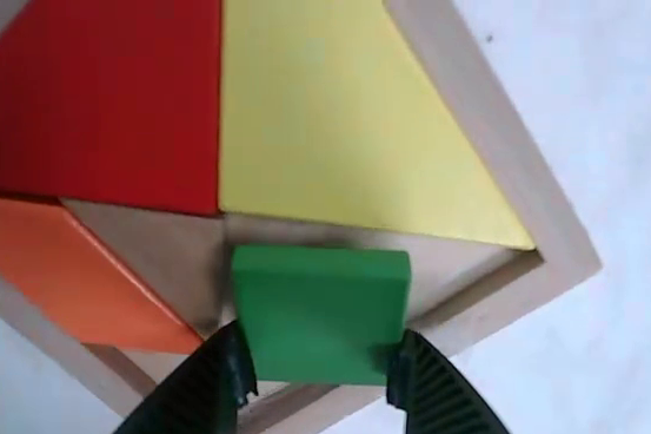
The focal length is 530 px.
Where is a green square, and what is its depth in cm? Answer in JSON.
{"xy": [319, 311], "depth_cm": 12.0}
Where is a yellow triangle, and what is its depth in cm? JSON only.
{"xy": [337, 118], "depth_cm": 11.2}
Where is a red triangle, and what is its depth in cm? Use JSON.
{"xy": [103, 106], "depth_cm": 11.0}
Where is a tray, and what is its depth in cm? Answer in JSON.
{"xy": [522, 177], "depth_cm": 11.6}
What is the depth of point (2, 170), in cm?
11.7
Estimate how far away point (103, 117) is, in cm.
11.1
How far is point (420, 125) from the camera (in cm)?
11.2
